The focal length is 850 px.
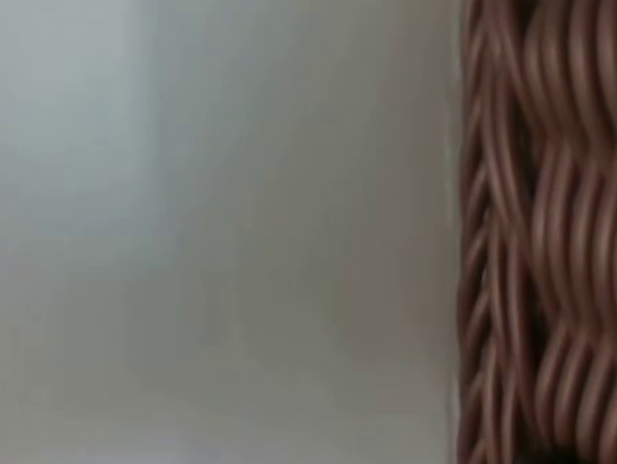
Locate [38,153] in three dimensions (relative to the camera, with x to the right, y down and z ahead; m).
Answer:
(-0.039, -0.011, 0.124)

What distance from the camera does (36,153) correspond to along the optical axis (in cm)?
12.4

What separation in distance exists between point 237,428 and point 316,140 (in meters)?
0.050

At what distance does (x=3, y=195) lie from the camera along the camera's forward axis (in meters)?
0.122

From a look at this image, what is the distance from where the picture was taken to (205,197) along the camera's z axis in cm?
13.6

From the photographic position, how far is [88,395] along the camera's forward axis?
0.130 metres

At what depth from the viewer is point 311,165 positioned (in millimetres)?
144

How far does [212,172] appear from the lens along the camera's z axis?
13.6cm

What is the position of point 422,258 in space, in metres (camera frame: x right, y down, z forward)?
(0.021, 0.005, 0.157)

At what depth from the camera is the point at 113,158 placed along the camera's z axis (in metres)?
0.129

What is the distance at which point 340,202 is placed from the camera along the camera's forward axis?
0.148m

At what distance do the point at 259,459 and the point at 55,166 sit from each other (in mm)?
60

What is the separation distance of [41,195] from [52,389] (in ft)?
0.096

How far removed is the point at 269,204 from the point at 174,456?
0.044 meters

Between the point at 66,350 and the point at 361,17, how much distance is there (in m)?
0.072

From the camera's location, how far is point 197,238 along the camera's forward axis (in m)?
0.136

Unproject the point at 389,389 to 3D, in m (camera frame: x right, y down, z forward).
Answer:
(0.015, 0.029, 0.155)
